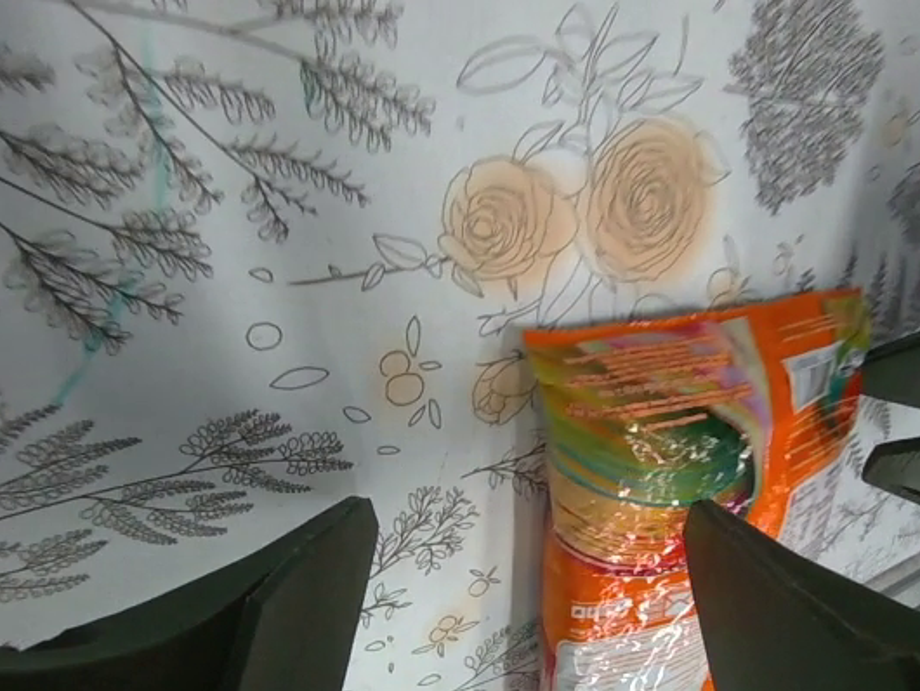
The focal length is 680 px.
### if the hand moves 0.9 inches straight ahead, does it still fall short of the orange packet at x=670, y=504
No.

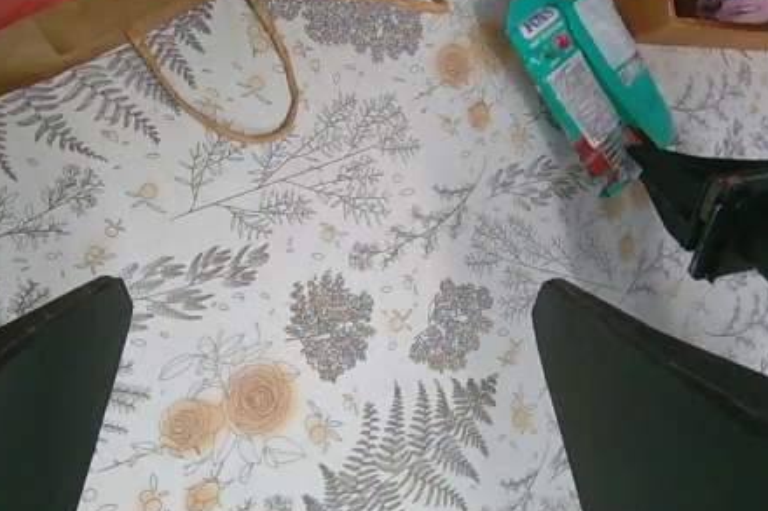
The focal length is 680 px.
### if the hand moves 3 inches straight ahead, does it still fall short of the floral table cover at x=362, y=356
Yes.

